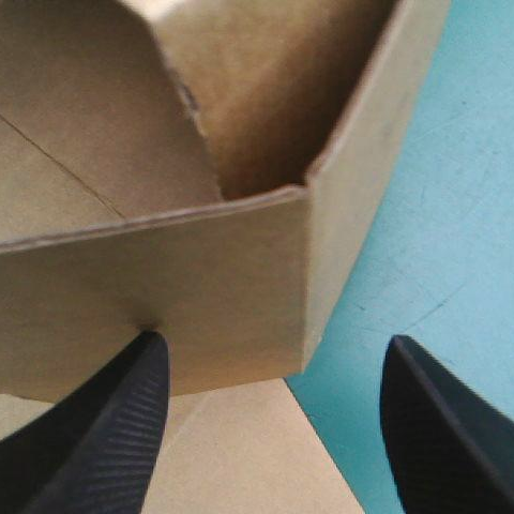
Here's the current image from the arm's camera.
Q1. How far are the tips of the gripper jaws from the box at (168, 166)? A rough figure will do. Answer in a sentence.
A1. The gap is 0.18 m.

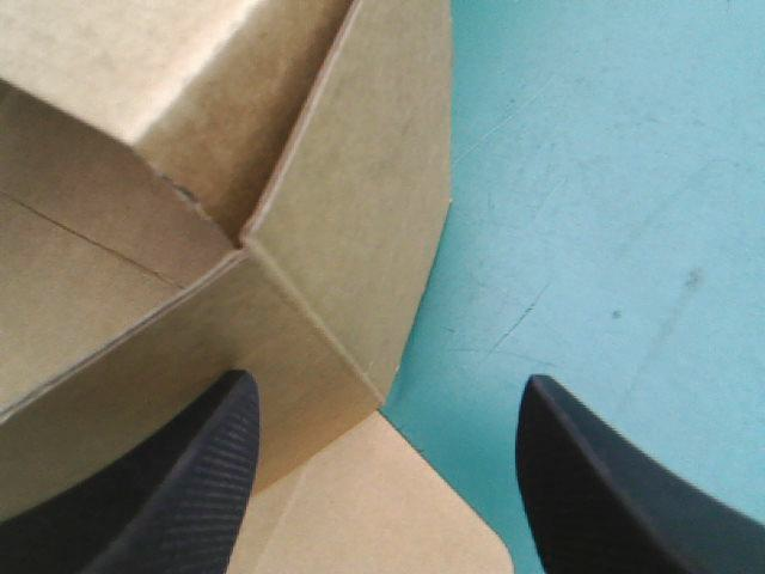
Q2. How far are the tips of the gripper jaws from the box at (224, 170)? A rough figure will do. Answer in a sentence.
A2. The gap is 0.06 m.

